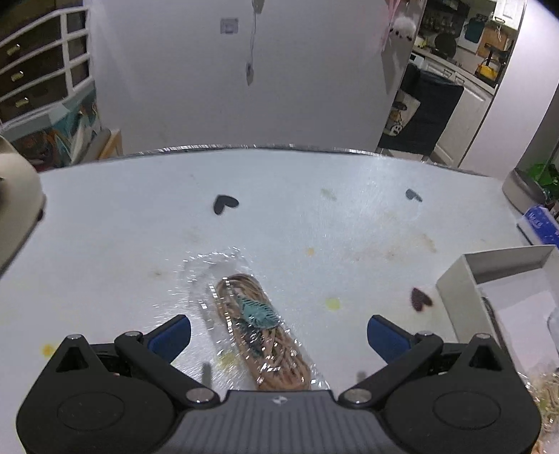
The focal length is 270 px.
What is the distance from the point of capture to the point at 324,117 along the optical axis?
987 mm

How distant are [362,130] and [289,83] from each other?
0.383 m

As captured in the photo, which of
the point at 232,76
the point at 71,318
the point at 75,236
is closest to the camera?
the point at 71,318

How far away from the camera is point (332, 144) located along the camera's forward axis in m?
1.084

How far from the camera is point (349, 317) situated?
0.214 metres

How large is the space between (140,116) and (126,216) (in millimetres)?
789

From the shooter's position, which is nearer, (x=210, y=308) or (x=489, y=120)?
(x=210, y=308)

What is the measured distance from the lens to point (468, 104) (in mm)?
1534

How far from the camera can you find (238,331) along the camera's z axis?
179mm

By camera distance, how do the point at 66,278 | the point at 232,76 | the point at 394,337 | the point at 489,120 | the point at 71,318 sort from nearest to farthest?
1. the point at 394,337
2. the point at 71,318
3. the point at 66,278
4. the point at 232,76
5. the point at 489,120

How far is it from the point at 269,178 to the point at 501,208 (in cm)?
45.9

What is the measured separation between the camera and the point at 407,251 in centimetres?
27.7

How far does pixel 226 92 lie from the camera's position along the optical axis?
85.1cm

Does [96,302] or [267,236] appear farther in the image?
[267,236]

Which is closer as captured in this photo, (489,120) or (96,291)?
(96,291)

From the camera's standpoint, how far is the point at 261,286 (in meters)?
0.221

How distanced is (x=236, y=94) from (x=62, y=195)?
746 mm

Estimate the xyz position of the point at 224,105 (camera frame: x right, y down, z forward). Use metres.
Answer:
(-0.196, -0.446, 0.886)

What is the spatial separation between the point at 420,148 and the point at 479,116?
88.4 centimetres

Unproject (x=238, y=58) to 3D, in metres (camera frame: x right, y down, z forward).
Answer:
(-0.135, -0.575, 0.766)

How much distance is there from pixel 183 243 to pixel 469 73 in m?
2.328

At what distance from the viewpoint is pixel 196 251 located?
0.783 ft

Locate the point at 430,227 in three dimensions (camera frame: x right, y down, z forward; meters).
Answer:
(0.198, -0.004, 0.312)
